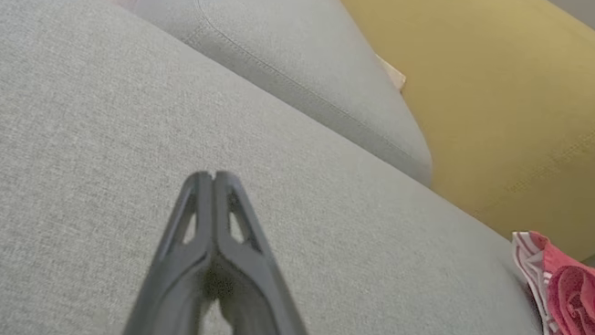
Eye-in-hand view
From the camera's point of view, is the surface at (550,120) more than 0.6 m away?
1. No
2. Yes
2.
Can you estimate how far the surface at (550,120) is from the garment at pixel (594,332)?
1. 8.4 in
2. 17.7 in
2.
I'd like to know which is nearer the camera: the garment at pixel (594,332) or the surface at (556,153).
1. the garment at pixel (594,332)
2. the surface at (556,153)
1.
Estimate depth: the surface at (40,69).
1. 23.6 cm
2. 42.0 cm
1.
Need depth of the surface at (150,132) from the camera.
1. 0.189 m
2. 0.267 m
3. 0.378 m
2.
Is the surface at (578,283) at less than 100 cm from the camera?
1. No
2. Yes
2.
